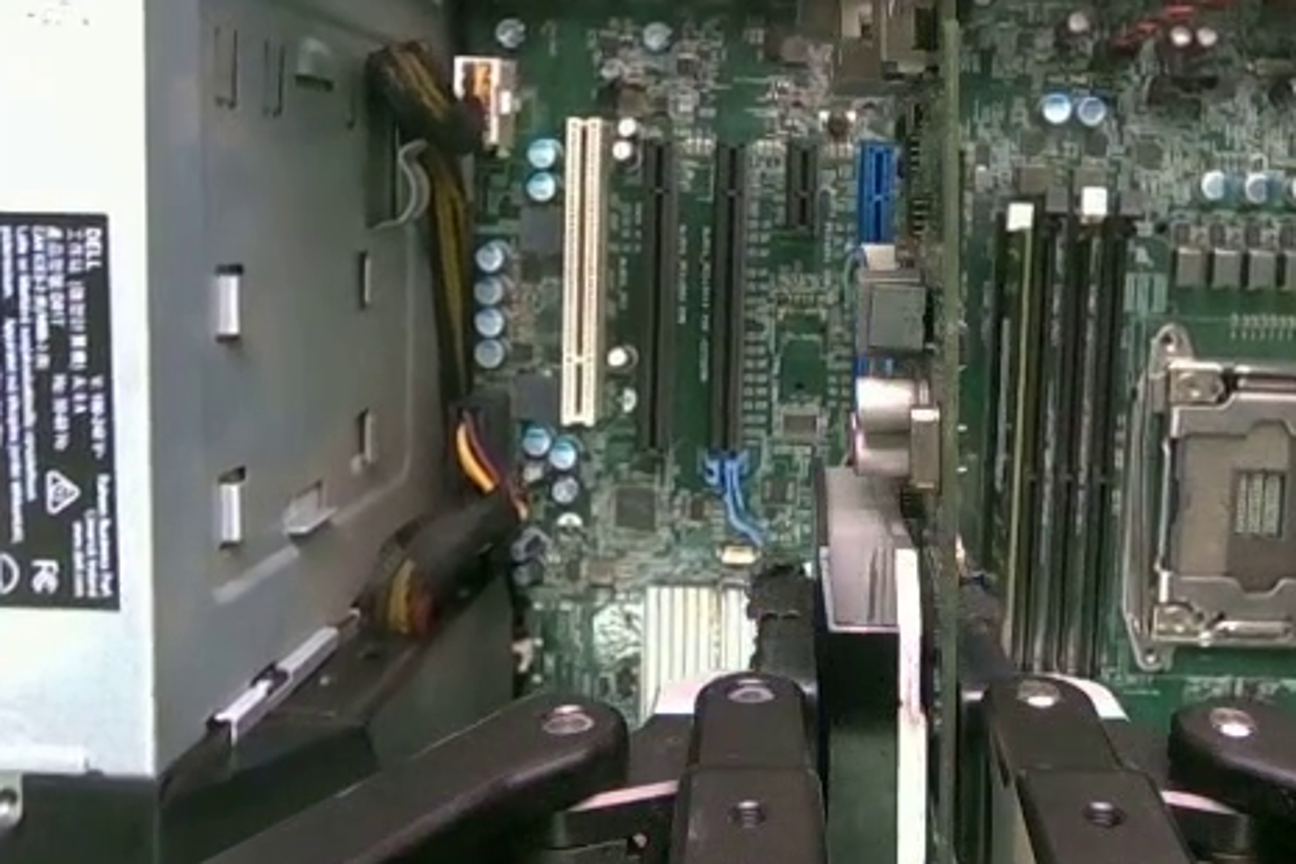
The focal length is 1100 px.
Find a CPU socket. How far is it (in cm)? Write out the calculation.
Location: (1252, 514)
Opposite edges: (1252, 648), (1260, 364)
Size in the image = sqrt((1260 - 1252)**2 + (648 - 364)**2) = 284 px
True size ~ 8.4 cm
Distance = focal length * true size / size in the image = 1100 * 8.4 / 284 = 32.5 cm
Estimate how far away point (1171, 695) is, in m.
0.325
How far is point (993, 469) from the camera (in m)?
0.319
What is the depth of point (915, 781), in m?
0.120
